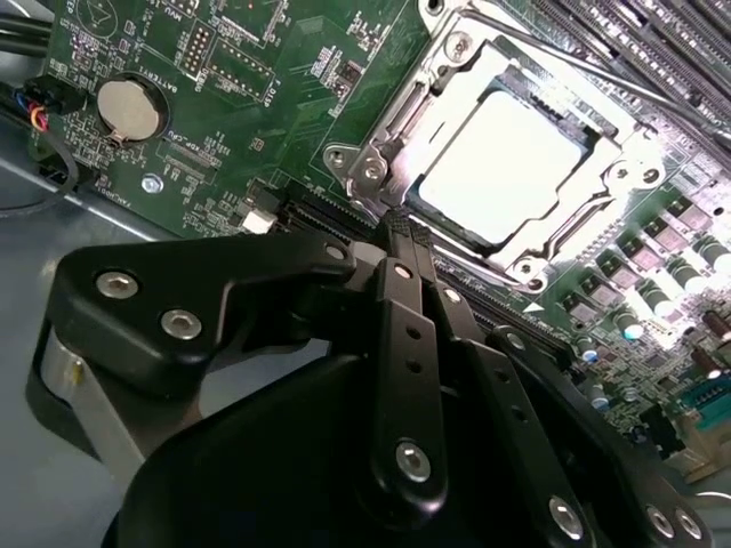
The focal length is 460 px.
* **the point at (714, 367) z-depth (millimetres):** 190
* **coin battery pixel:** (125, 105)
